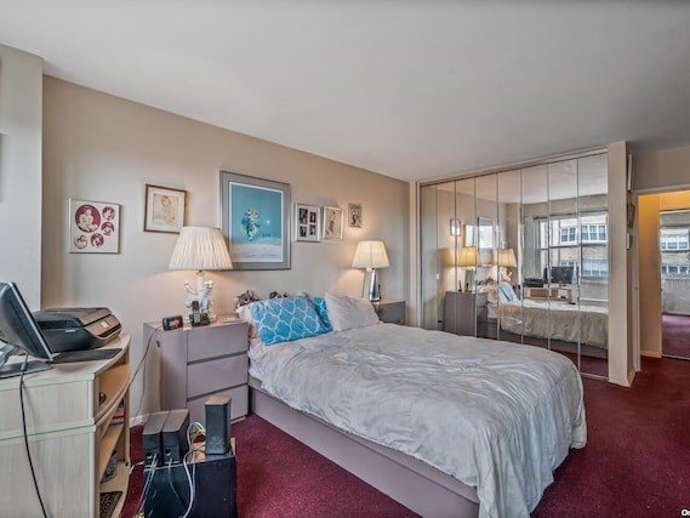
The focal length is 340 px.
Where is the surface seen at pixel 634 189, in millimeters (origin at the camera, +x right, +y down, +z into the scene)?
(3415, -816, 3990)

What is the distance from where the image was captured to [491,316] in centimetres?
460

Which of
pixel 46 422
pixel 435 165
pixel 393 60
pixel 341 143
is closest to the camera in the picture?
pixel 46 422

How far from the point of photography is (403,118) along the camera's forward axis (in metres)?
2.99

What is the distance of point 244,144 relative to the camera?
339 cm

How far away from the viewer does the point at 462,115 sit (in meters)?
2.93

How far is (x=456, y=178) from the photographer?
4.87 metres

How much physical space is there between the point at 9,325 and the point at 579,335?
15.5 feet

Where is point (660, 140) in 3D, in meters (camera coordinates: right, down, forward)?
(3.23, -1.22, 3.46)

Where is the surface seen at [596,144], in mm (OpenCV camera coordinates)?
(2654, -1207, 3584)

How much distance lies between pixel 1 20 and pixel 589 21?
3.08m

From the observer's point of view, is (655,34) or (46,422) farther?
(655,34)

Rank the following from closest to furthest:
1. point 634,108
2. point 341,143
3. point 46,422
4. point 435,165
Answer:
1. point 46,422
2. point 634,108
3. point 341,143
4. point 435,165

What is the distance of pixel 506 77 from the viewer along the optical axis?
2297mm

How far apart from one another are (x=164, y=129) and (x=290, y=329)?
1978mm

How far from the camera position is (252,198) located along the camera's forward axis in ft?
11.1

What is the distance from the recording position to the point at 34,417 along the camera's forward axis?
1237 mm

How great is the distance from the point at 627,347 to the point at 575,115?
8.03 feet

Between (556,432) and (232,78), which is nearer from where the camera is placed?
(556,432)

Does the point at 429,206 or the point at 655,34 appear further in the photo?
the point at 429,206

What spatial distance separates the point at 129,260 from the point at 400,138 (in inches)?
106

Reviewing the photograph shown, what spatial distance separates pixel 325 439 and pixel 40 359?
1.59m

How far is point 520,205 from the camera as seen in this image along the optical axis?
13.9 feet
